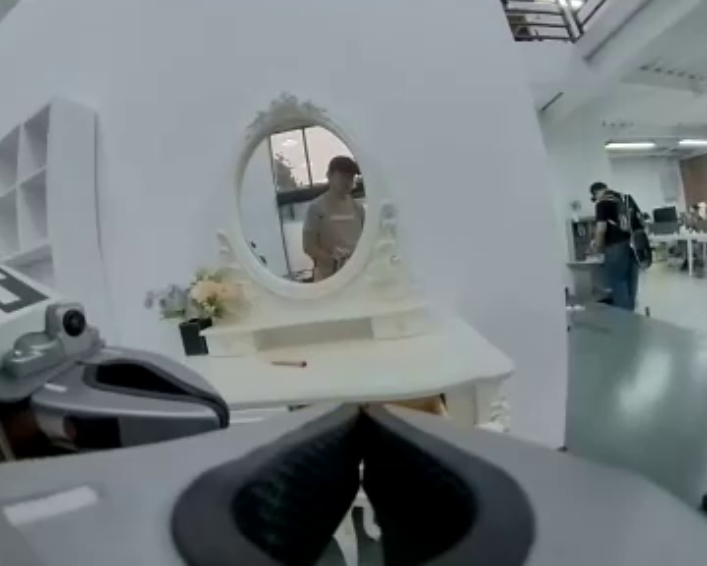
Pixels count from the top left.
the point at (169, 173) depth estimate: 106.7 cm
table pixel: (372, 342)
